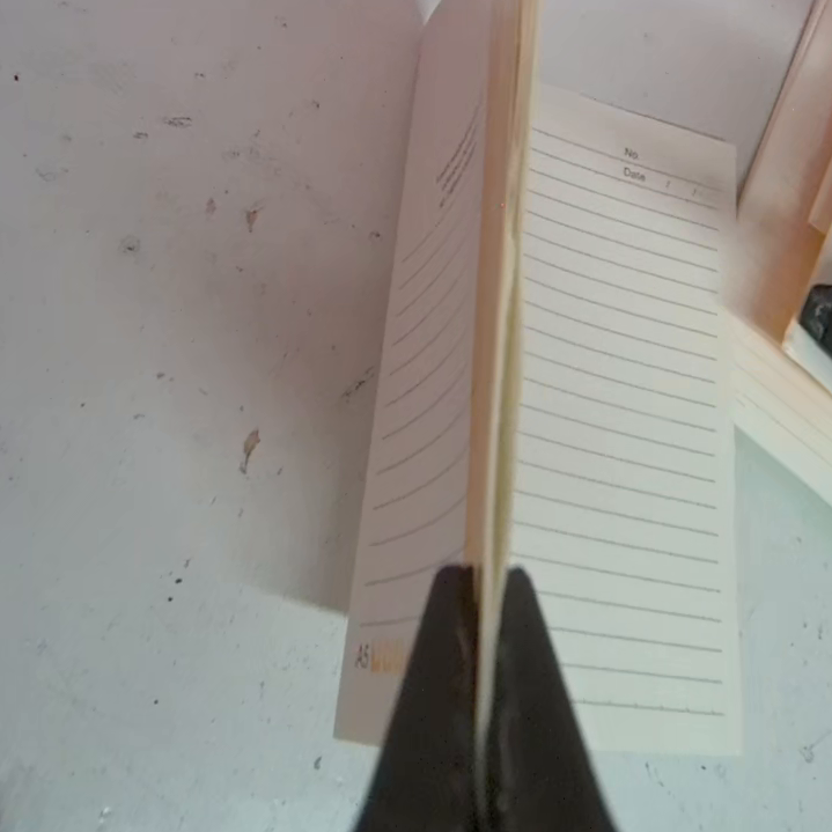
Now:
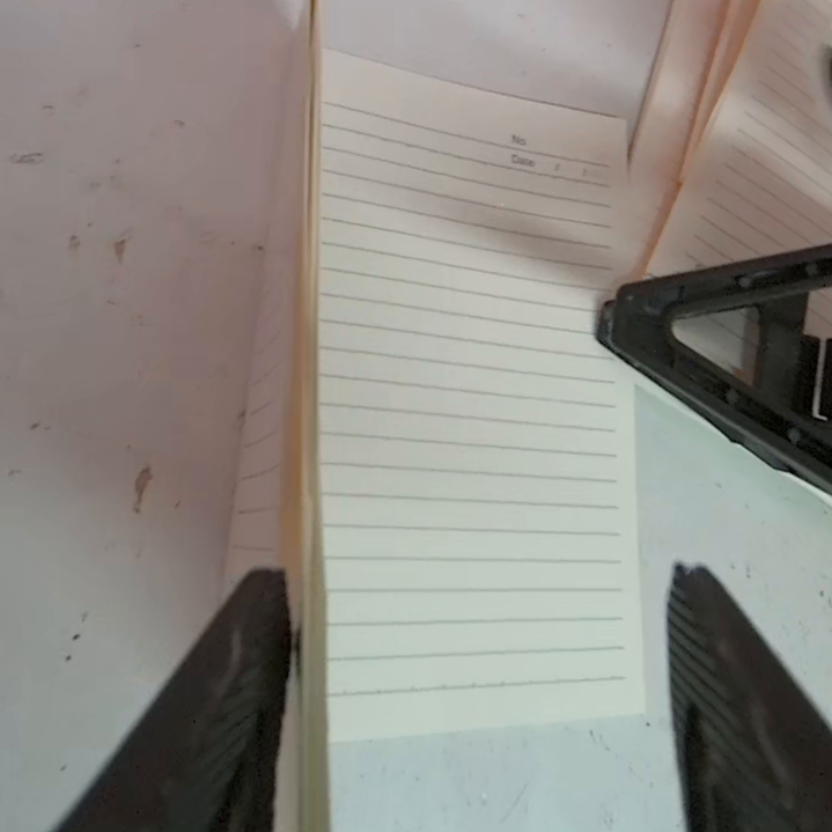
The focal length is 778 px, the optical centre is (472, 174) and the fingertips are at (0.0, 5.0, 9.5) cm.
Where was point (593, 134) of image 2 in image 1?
[704, 156]
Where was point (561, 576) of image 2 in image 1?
[668, 600]
